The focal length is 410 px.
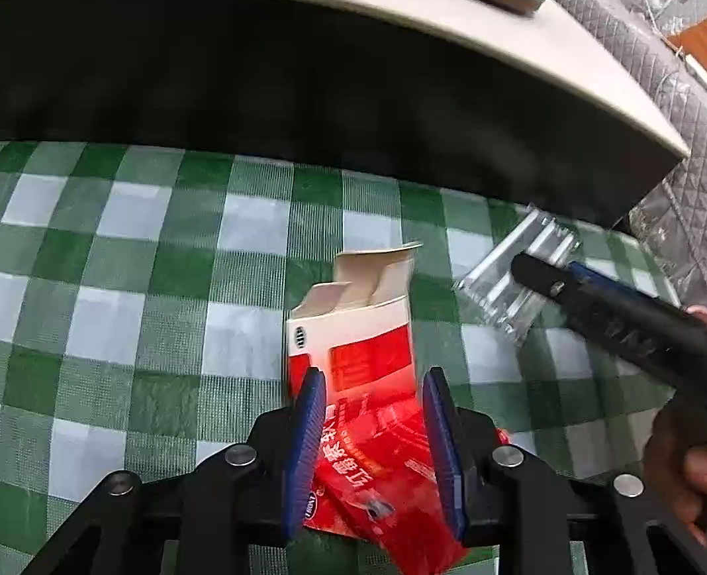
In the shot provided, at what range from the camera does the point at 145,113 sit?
174mm

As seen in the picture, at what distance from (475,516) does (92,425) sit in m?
0.136

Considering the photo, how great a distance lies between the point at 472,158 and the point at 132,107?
0.188 m

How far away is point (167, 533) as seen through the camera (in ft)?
0.209

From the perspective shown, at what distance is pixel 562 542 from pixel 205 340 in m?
0.142

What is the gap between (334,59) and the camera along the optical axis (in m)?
0.162

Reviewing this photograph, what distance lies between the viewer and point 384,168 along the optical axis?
22.2cm

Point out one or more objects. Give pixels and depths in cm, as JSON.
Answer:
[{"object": "crumpled red wrapper", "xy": [395, 500], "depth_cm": 12.2}, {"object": "green checked tablecloth", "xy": [44, 269], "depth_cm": 14.4}]

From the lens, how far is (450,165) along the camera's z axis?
0.733ft

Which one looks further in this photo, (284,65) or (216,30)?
(284,65)

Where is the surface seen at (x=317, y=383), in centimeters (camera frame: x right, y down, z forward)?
(-1.0, 2.7, 11.2)

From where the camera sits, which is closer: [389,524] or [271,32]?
[389,524]

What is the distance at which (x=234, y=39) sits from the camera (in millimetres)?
148

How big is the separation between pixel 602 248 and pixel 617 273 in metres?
0.023

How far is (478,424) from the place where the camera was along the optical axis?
9.0 centimetres

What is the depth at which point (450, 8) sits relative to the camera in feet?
0.556

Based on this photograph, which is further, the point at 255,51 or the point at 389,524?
the point at 255,51

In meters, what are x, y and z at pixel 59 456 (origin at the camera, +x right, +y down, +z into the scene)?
(-0.111, 0.064, 0.114)
